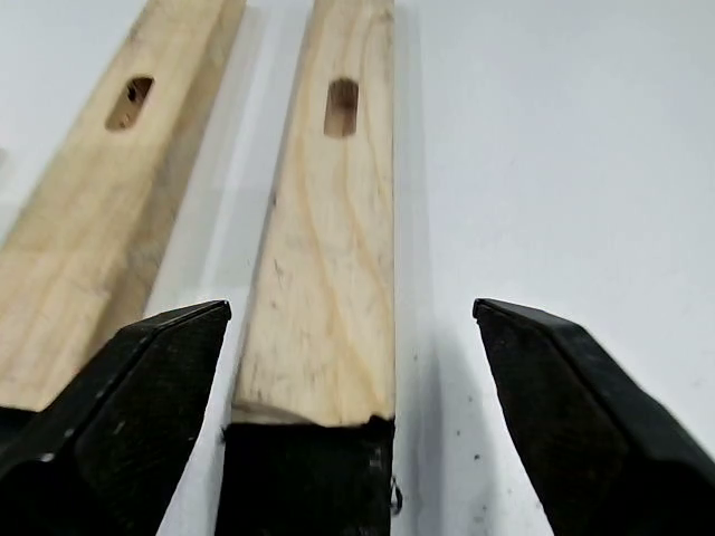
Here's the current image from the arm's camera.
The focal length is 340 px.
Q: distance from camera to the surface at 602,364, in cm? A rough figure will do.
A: 6cm
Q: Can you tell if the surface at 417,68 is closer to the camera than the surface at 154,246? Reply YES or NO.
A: NO
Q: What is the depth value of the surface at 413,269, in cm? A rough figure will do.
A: 13cm
